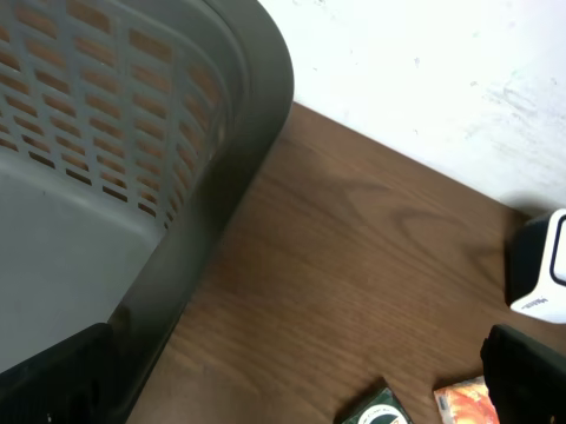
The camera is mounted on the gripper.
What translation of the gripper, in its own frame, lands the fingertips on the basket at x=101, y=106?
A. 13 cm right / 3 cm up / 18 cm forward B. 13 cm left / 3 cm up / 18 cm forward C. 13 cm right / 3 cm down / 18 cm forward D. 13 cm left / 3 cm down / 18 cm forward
B
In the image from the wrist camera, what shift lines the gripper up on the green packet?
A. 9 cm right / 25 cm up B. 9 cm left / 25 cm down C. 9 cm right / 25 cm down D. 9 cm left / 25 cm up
C
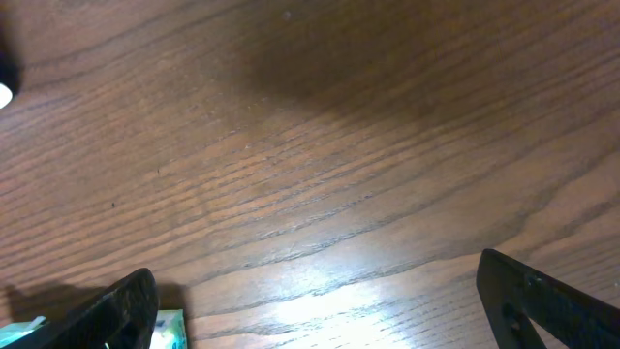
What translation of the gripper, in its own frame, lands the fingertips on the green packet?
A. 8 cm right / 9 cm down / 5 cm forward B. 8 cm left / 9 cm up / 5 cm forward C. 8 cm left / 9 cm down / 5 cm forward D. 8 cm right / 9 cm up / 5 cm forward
C
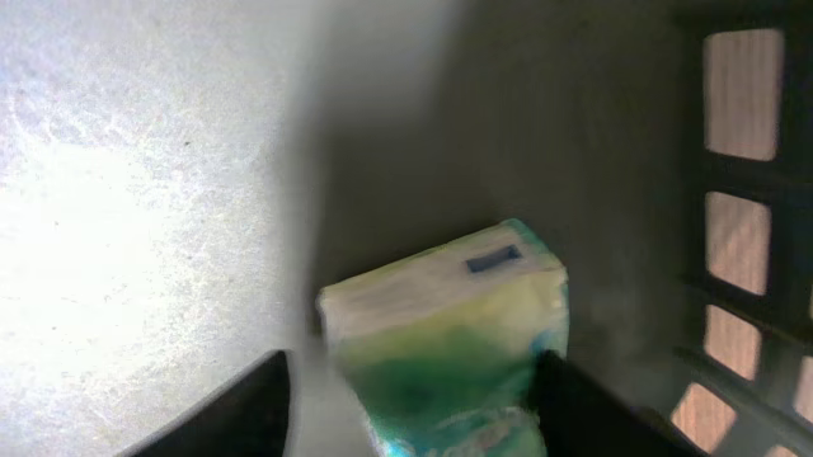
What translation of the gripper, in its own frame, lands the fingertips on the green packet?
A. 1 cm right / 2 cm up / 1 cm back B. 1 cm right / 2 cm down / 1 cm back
A
